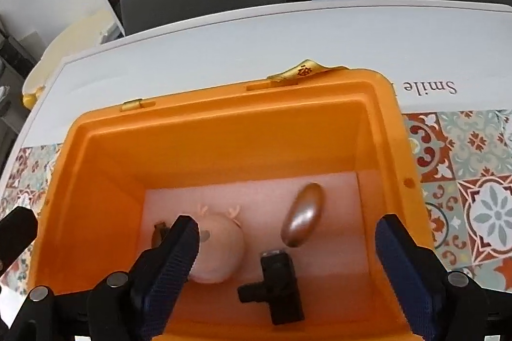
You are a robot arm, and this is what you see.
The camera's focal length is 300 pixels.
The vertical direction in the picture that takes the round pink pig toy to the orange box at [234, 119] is up.
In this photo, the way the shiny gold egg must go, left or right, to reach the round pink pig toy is left.
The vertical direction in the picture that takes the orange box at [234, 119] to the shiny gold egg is down.
